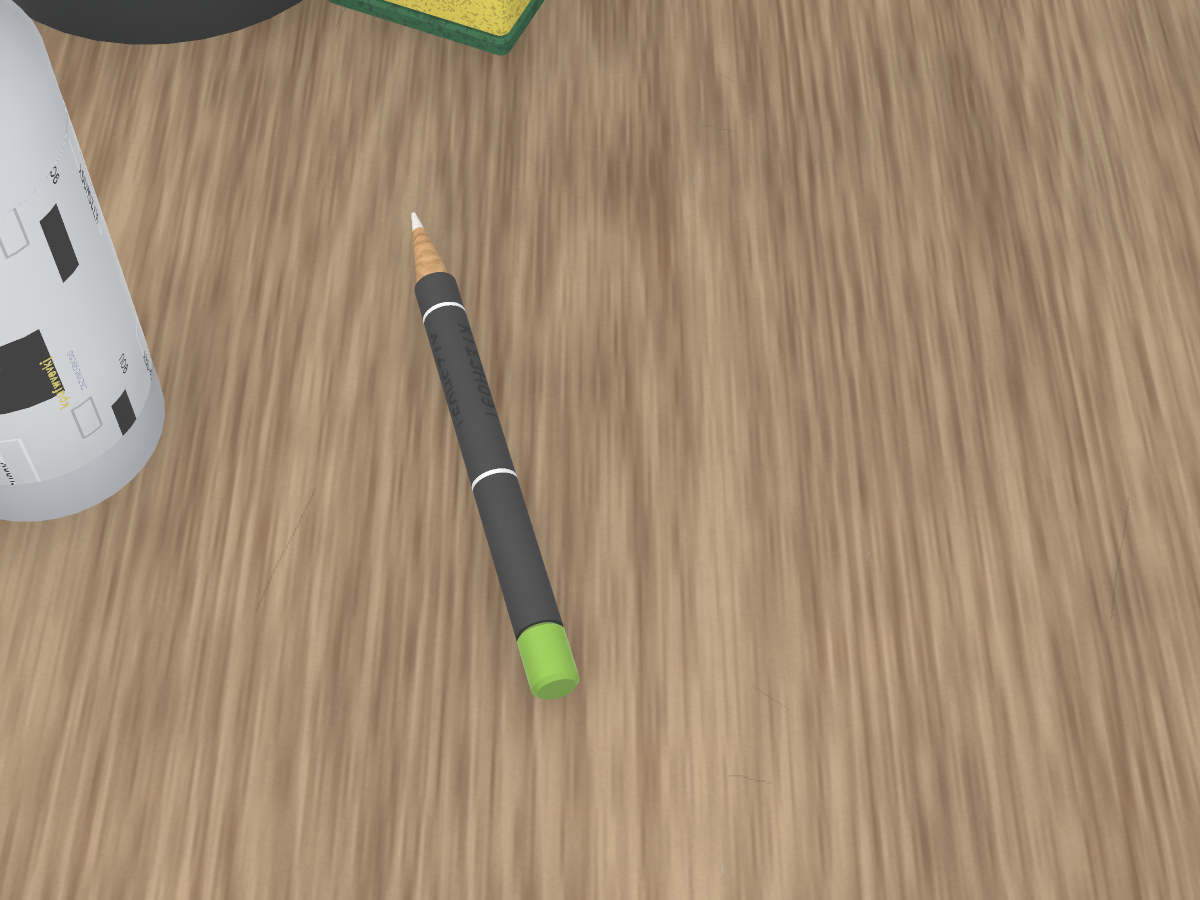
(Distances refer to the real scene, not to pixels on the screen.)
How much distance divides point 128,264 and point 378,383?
7.3 centimetres

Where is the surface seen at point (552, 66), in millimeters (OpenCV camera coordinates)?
(-13, -104, 448)

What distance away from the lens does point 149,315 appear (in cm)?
39.7

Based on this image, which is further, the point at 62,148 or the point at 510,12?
the point at 510,12

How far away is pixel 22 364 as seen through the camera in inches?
12.68

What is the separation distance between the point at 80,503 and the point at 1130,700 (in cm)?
22.9

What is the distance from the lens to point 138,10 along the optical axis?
0.44m

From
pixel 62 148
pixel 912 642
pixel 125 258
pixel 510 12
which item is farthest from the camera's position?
pixel 510 12

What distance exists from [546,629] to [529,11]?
0.638ft

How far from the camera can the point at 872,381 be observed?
15.33 inches

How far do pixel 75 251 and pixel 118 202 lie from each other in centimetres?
10.6

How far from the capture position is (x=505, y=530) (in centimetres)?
35.3

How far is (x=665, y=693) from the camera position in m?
0.34

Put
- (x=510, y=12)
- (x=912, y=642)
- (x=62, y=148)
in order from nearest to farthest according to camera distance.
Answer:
(x=62, y=148) < (x=912, y=642) < (x=510, y=12)

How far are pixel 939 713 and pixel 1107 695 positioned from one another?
0.118ft

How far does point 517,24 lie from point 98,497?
0.18 metres

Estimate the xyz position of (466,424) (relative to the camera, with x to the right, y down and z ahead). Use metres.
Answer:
(-0.030, -0.006, 0.369)

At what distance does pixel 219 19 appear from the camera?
1.471ft

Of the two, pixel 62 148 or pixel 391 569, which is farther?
pixel 391 569

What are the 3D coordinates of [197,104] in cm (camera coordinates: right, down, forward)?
(-10.7, -9.2, 43.7)

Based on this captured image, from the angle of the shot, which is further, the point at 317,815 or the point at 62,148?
the point at 317,815

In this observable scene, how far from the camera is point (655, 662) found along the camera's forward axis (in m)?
0.35

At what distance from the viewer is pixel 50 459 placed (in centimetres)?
34.7
